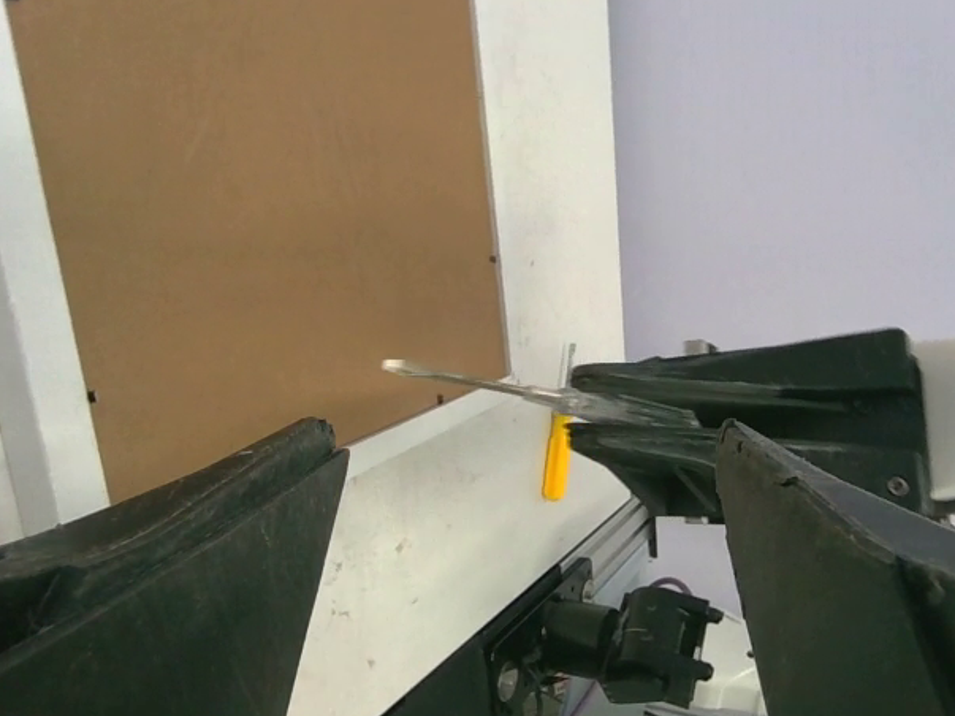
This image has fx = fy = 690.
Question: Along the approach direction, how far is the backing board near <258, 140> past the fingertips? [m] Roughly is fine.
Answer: 0.20 metres from the fingertips.

